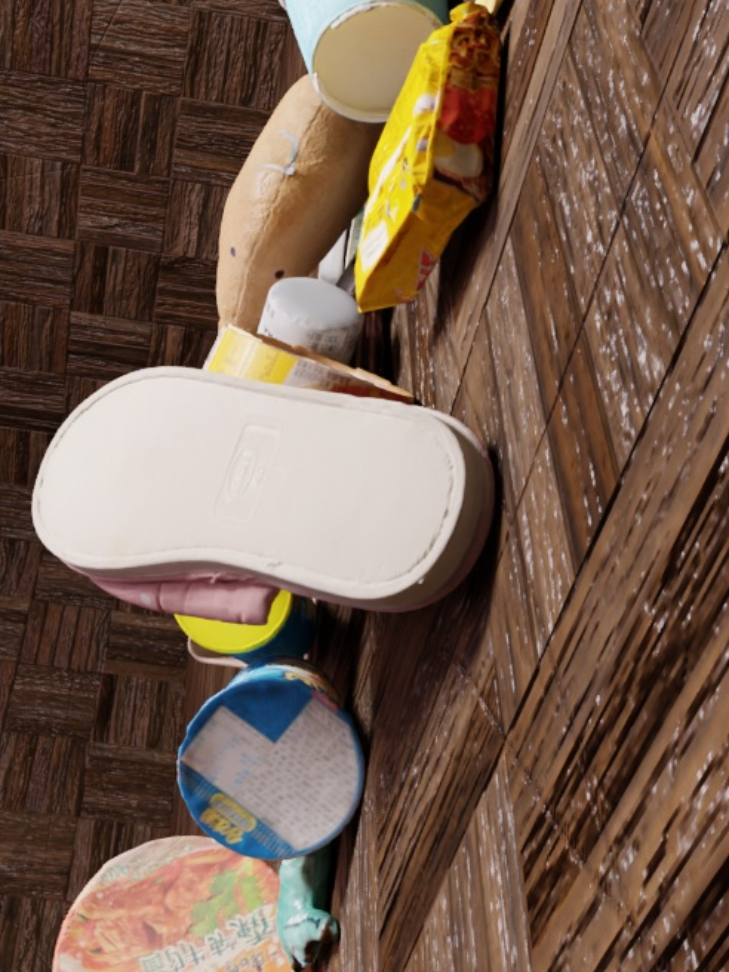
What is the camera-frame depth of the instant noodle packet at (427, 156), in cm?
65.1
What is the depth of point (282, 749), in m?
0.710
